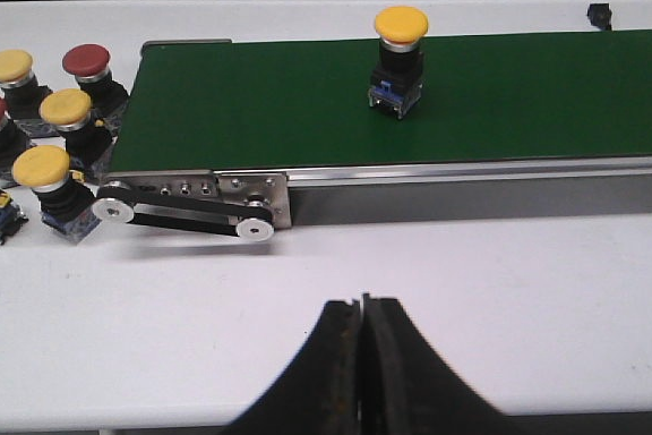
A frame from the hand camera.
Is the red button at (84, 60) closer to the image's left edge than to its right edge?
yes
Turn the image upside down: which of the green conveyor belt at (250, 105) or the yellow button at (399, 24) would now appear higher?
the green conveyor belt
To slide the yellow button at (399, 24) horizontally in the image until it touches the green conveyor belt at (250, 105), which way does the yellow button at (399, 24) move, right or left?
left
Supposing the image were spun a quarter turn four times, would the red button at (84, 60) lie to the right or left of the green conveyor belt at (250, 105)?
left
